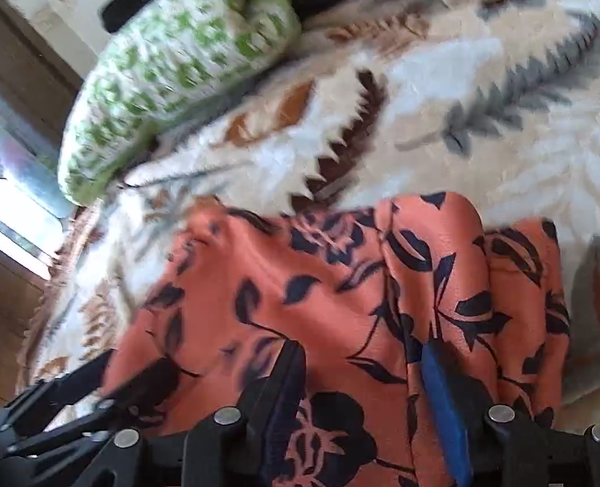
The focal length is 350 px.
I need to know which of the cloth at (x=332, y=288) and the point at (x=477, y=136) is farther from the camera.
the point at (x=477, y=136)
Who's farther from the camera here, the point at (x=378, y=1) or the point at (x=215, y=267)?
the point at (x=378, y=1)
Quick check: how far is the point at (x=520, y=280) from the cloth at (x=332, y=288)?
3.0in
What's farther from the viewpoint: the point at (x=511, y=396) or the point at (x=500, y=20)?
the point at (x=500, y=20)
